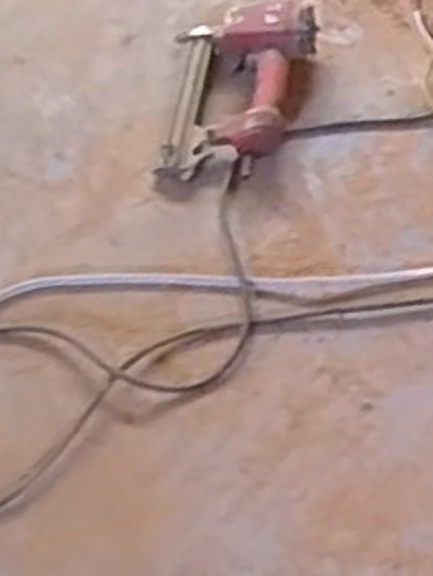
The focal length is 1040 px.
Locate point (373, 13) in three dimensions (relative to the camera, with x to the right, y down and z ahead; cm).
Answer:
(19.4, -34.0, 125.6)

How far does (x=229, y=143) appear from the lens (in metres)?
1.152

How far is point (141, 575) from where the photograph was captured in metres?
0.951

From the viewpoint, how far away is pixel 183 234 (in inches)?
44.41

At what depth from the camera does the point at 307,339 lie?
1056 mm

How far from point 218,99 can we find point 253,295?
10.65 inches

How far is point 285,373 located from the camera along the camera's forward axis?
1044mm

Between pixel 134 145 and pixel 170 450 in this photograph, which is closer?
pixel 170 450

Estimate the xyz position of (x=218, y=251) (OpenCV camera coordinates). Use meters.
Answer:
(0.002, -0.039, 1.112)

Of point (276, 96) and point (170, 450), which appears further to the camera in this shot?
point (276, 96)

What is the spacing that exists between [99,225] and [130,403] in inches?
8.30

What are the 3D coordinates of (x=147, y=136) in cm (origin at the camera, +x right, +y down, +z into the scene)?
(-8.0, -17.4, 119.7)

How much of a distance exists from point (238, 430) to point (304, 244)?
0.215 metres

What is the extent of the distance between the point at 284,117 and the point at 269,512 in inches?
16.86

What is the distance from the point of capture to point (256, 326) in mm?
1067

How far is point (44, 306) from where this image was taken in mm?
1095

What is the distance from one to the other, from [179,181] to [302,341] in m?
0.233

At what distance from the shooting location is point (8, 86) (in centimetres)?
124.4

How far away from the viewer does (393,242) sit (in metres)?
1.104

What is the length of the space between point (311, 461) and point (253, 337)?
13.8 centimetres
